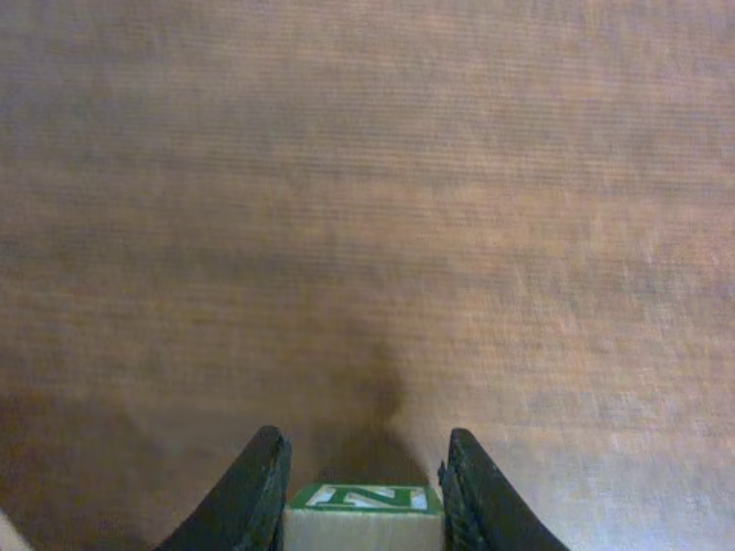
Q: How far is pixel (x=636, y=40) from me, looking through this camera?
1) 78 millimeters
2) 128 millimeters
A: 2
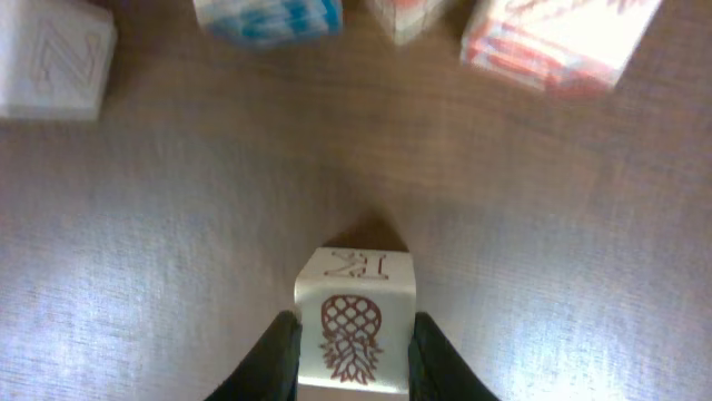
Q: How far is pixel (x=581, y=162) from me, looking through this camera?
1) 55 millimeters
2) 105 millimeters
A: 2
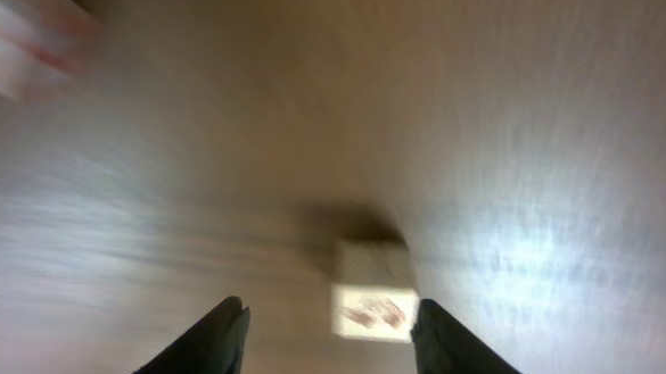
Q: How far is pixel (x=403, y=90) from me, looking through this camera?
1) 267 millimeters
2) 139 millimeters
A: 2
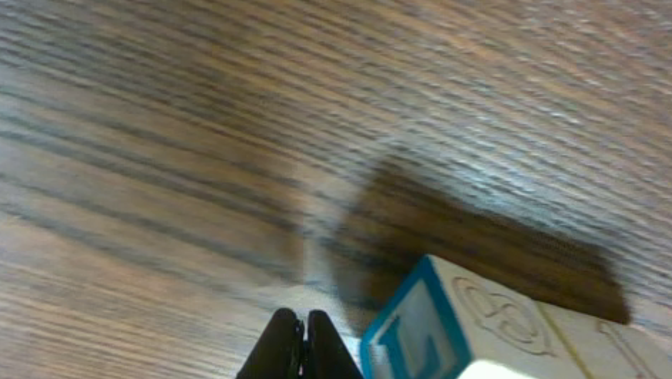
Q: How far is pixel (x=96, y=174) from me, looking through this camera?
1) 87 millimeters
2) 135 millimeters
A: 1
